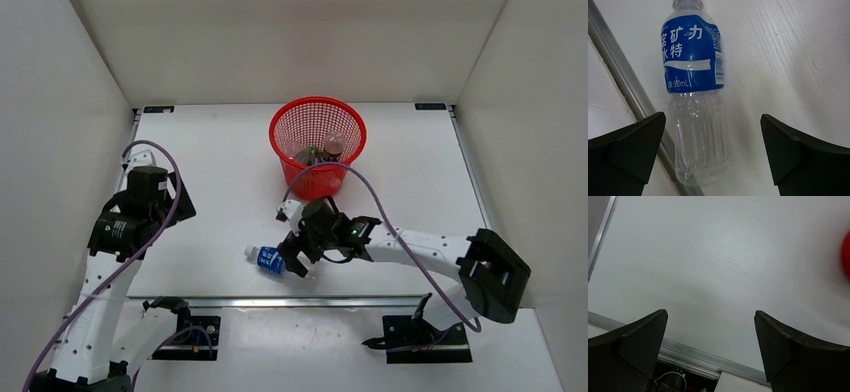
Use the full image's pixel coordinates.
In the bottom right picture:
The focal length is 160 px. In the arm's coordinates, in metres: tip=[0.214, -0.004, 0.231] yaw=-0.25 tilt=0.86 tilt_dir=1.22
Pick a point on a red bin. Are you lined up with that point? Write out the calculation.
Red bin: at (847, 252)
Going straight down, the gripper lands at: (703, 299)
Offset right in the image ≈ 0.330 m
Offset up in the image ≈ 0.107 m
Image right, in the arm's axes = (cos(yaw), sin(yaw)) = (cos(-0.25), sin(-0.25)) = (0.969, -0.247)
Image up, in the arm's axes = (-sin(yaw), cos(yaw)) = (0.247, 0.969)
Move = offset right * image right + offset up * image up = 0.330 * (0.969, -0.247) + 0.107 * (0.247, 0.969) = (0.346, 0.022) m
Target = tip + move = (0.214, -0.004) + (0.346, 0.022) = (0.560, 0.018) m
Length of the move = sqrt(0.346^2 + 0.022^2) = 0.347 m
Lined up (within 0.02 m)? 0.347 >= 0.02, so no
